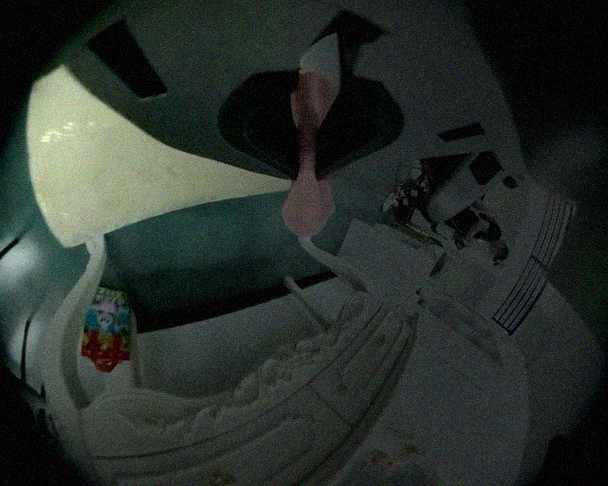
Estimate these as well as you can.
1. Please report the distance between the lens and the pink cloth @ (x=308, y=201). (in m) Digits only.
0.106
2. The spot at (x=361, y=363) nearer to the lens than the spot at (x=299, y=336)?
Yes
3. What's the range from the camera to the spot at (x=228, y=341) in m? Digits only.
0.554
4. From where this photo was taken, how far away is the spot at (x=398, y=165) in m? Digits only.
1.404
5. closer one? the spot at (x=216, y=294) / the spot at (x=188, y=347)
spot at (x=188, y=347)
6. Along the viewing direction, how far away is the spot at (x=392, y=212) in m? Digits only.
1.967
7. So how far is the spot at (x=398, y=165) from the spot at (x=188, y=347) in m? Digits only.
2.356
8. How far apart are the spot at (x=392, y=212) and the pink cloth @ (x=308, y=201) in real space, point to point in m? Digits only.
2.335
